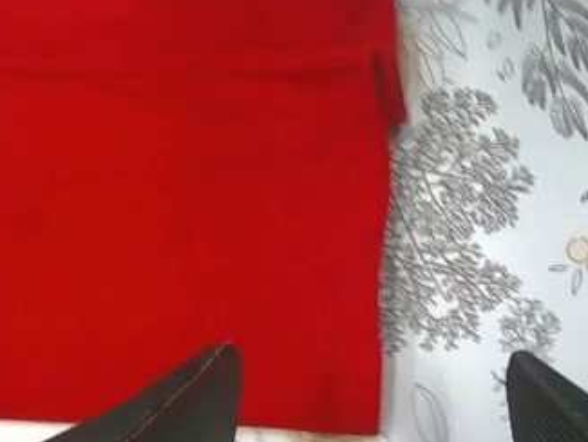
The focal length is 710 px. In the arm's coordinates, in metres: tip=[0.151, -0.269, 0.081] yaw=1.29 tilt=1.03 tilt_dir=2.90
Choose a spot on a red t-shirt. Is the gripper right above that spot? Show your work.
Red t-shirt: at (82, 109)
Where the gripper would land: (382, 371)
Offset right in the image ≈ -0.096 m
Offset up in the image ≈ 0.081 m
Image right, in the arm's axes = (cos(yaw), sin(yaw)) = (cos(1.29), sin(1.29)) = (0.277, 0.961)
Image up, in the arm's axes = (-sin(yaw), cos(yaw)) = (-0.961, 0.277)
Move = offset right × image right + offset up × image up = -0.096 × (0.277, 0.961) + 0.081 × (-0.961, 0.277) = (-0.104, -0.070) m
Target = tip + move = (0.151, -0.269) + (-0.104, -0.070) = (0.047, -0.339) m
Length of the move = √((-0.104)² + (-0.070)²) = 0.125 m
Lined up (within 0.02 m)? 0.125 ≥ 0.02, so no
